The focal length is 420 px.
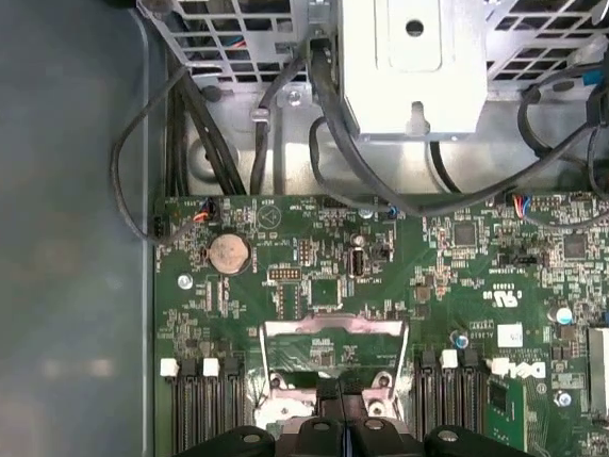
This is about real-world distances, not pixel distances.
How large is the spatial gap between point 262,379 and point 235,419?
2.4 cm

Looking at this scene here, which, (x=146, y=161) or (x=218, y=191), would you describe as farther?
(x=218, y=191)

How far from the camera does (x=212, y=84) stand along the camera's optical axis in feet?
0.765

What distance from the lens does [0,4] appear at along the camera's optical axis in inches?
4.57

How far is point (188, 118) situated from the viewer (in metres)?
0.240

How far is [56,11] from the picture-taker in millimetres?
145

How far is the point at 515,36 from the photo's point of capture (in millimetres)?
182

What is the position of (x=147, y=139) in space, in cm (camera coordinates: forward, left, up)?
(21.8, 8.0, 4.6)

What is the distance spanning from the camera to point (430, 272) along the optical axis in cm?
21.8

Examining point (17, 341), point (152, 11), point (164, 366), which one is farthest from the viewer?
point (164, 366)

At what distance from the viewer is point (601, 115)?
169 mm

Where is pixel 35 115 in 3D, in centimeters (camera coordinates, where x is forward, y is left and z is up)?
(13.1, 8.2, 3.5)

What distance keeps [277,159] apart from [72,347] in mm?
137

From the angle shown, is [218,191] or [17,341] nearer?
[17,341]

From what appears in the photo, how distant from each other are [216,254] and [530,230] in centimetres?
16.4

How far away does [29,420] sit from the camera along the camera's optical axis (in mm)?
126

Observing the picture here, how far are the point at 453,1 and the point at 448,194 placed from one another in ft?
0.332
